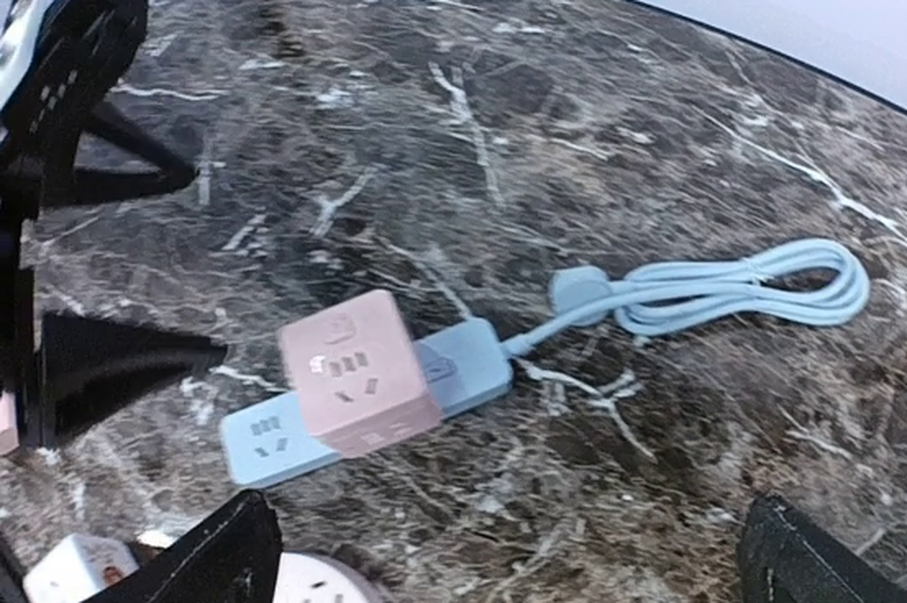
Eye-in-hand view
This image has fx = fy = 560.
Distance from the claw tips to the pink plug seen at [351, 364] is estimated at 17.2 cm.
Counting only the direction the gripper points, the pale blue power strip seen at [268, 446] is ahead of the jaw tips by 14.6 cm.
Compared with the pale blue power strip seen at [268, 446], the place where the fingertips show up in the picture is lower.
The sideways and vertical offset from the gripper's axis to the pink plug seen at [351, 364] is 7.4 cm left and 6.9 cm down.
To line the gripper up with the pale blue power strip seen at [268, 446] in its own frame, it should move 13.8 cm left and 13.8 cm down.
